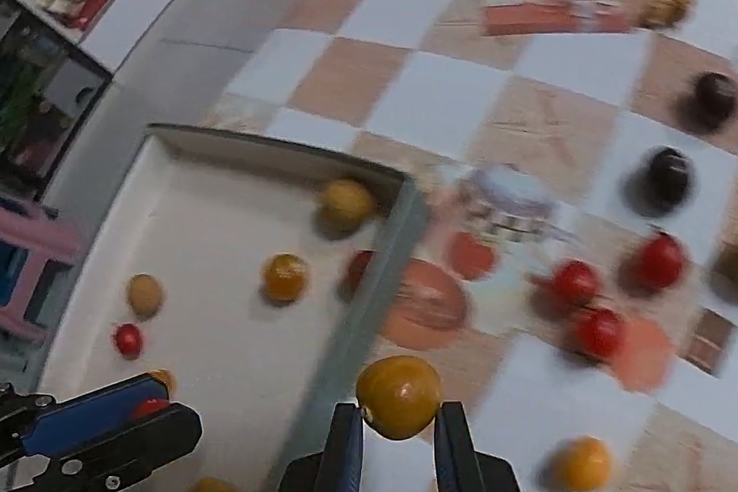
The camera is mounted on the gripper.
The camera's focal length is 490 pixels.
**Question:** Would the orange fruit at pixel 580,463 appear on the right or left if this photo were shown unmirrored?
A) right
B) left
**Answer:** A

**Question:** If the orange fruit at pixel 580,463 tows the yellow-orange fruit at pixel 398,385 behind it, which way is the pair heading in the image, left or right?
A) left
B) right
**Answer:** B

